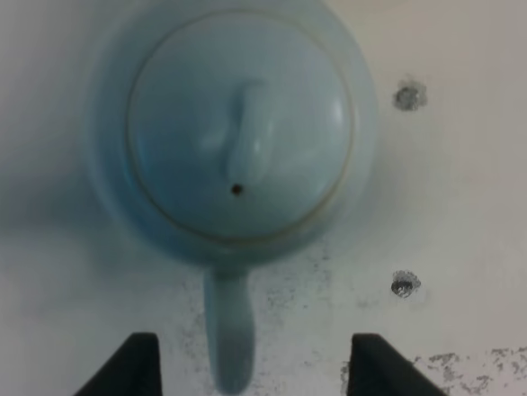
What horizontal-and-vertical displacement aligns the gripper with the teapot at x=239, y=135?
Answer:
Left 4 mm and up 50 mm.
